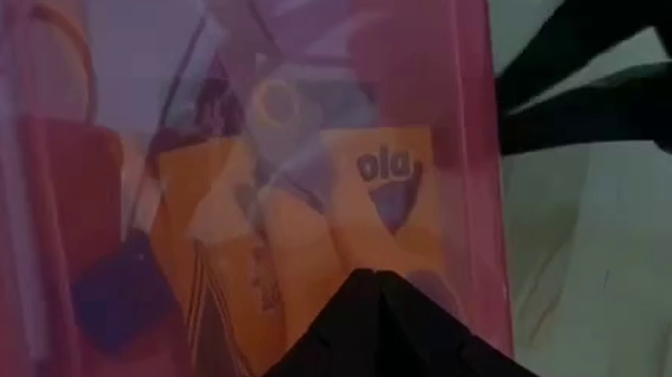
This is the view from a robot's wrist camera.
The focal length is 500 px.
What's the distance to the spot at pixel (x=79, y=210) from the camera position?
13.0 centimetres.
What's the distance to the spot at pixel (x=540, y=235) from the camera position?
20.2 centimetres.
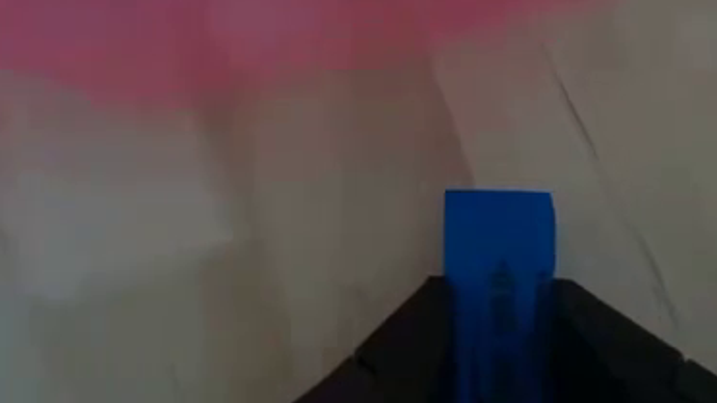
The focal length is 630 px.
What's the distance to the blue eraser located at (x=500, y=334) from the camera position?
9.5 centimetres.
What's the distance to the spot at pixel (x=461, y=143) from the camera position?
13.3 centimetres.
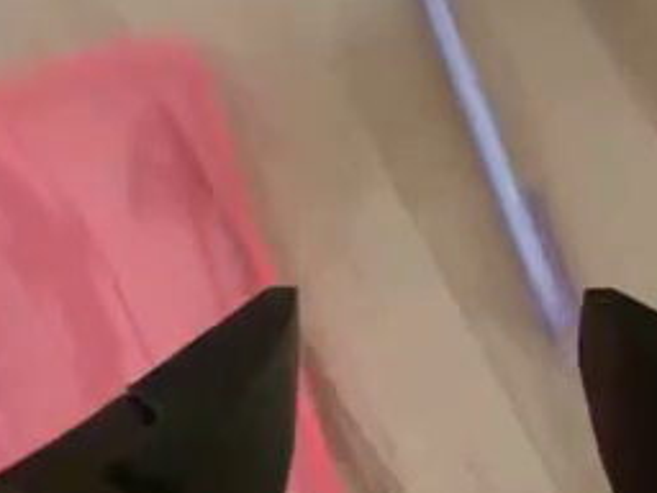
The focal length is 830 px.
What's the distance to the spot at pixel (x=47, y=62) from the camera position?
23.1 centimetres.
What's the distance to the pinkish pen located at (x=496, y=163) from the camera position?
23.7 centimetres.
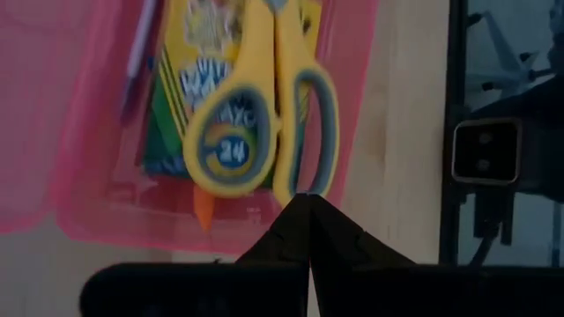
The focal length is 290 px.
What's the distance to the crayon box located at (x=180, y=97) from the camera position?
11.8 centimetres.
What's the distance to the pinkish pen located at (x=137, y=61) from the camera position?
14.6 centimetres.
